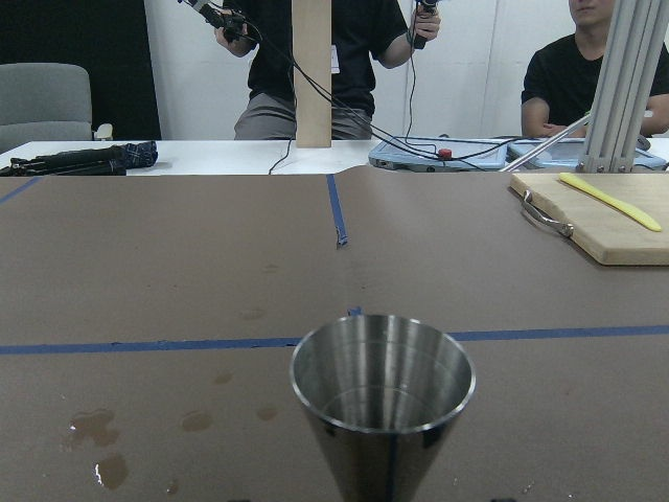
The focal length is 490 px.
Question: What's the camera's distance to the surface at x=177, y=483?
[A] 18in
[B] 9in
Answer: B

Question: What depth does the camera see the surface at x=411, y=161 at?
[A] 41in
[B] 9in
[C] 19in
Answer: A

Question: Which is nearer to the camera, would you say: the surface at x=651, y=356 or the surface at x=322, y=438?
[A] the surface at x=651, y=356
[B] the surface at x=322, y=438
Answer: B

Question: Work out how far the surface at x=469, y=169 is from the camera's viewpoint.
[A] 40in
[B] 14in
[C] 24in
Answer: A

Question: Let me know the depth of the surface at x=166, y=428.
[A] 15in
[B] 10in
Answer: B

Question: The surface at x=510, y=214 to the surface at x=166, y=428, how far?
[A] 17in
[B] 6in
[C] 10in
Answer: A

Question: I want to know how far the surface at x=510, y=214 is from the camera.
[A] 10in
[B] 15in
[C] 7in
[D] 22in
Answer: D

